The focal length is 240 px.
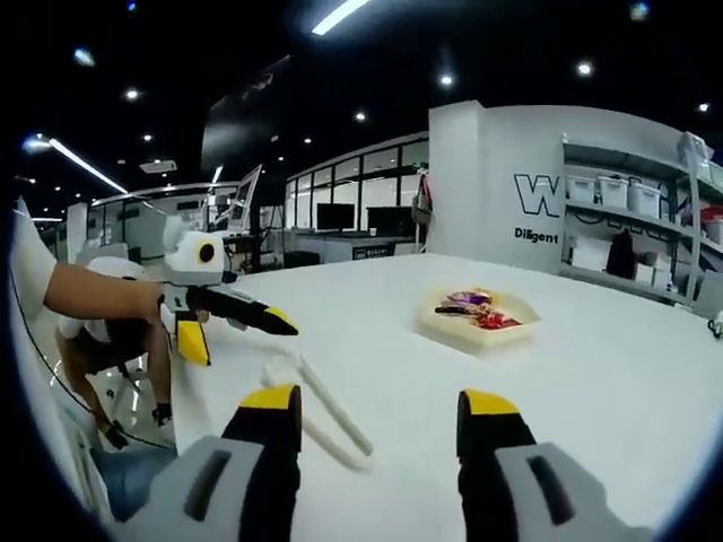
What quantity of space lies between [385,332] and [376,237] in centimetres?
220.7

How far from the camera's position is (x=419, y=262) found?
973 millimetres

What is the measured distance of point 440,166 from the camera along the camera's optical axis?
98.05 inches

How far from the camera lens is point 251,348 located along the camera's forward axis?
0.27 metres

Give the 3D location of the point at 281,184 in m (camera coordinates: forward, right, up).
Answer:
(2.403, -1.066, 1.136)

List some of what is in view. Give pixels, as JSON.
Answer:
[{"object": "container", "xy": [477, 322]}]

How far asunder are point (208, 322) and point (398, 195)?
3.77m

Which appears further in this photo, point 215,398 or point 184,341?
point 215,398

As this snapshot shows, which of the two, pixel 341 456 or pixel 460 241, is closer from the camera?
pixel 341 456

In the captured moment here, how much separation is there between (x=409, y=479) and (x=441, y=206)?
277.7cm

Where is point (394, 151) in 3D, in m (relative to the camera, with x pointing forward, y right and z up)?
(3.605, 0.334, 2.253)

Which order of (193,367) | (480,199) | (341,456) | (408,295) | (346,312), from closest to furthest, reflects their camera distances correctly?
(341,456) < (193,367) < (346,312) < (408,295) < (480,199)

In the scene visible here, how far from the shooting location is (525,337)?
314mm

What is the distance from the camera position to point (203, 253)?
22.0 centimetres

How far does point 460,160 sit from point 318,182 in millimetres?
3793

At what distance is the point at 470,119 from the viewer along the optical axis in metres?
2.09

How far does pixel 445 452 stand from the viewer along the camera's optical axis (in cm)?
13.8

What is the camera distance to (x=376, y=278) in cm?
67.1
